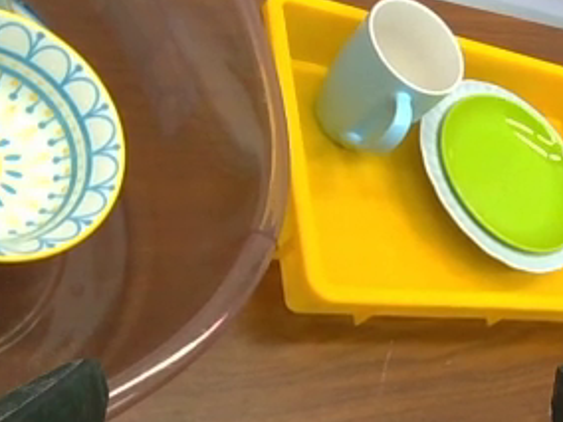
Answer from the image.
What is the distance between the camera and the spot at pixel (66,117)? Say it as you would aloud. Forty-one centimetres.
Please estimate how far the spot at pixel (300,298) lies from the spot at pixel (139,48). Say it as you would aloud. Eighteen centimetres.
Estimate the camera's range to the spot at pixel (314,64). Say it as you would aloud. Sixty-four centimetres.
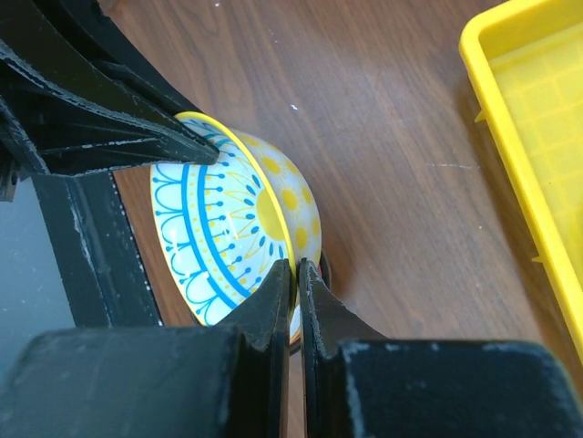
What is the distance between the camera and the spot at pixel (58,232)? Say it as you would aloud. Forty-three centimetres.
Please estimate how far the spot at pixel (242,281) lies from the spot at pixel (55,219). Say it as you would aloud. Thirty-five centimetres.
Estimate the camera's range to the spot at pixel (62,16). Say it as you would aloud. Twelve centimetres.
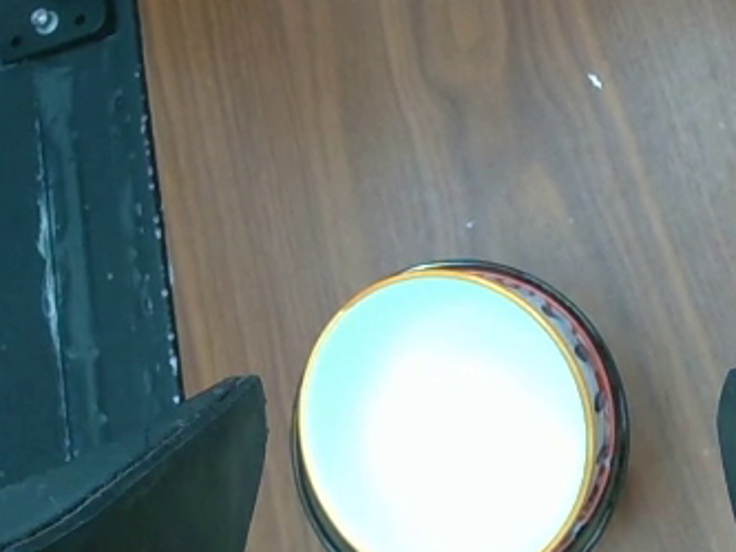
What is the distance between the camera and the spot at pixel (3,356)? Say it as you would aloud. Forty-seven centimetres.
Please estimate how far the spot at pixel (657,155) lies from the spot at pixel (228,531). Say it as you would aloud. Thirty centimetres.
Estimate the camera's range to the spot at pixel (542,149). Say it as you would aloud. Forty centimetres.
